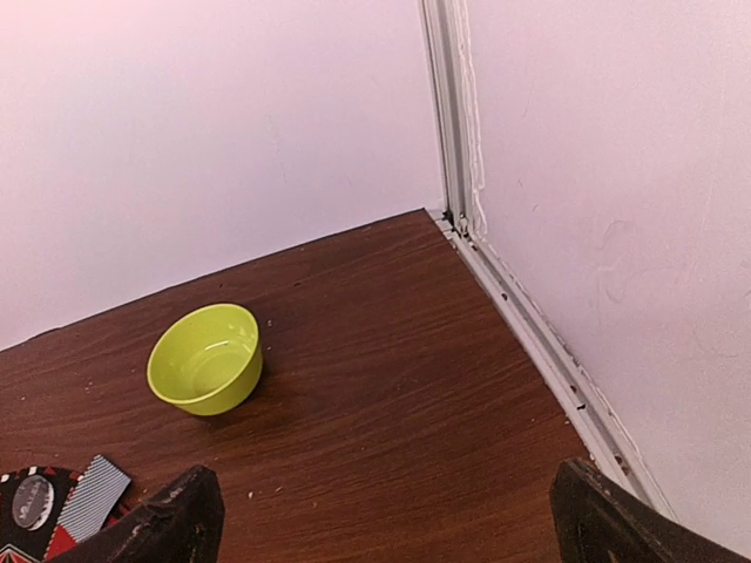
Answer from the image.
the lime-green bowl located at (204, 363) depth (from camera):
14 inches
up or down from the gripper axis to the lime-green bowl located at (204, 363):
down
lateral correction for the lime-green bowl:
left
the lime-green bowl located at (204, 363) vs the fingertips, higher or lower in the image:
higher
